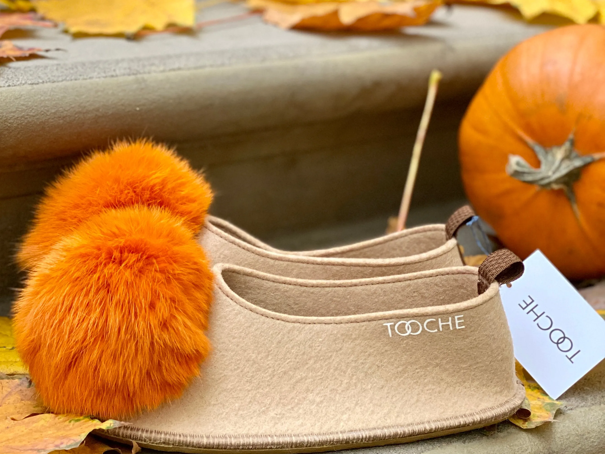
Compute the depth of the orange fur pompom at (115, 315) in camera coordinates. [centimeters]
61.1 cm

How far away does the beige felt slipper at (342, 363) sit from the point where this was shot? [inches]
24.9 in

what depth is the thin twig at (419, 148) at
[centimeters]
77.5 cm

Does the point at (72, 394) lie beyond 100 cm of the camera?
No

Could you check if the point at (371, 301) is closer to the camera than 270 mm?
No

